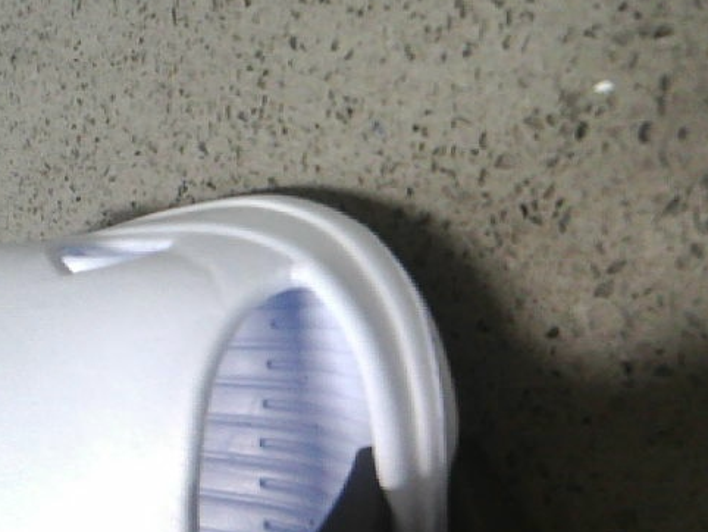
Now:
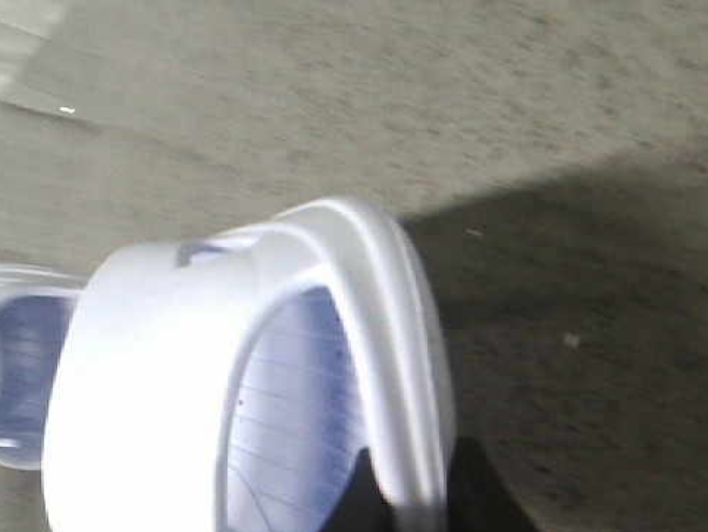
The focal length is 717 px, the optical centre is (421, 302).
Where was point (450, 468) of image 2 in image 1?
on the gripper
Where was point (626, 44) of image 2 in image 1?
out of view
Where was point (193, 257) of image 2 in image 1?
moved
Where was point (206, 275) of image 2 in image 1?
moved
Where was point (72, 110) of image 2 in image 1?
out of view
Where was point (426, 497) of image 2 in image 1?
moved
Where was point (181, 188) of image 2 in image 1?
out of view
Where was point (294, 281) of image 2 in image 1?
moved
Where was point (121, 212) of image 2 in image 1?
out of view
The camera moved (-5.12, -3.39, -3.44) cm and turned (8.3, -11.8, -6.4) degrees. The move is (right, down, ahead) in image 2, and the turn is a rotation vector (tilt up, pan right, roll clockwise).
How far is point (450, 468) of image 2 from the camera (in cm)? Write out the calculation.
Same point in image 1: it moves with the camera, so can't triangulate
Depth ~ 10.2 cm
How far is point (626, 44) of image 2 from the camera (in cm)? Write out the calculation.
Same point in image 1: out of view, so can't triangulate
Depth ~ 21.7 cm
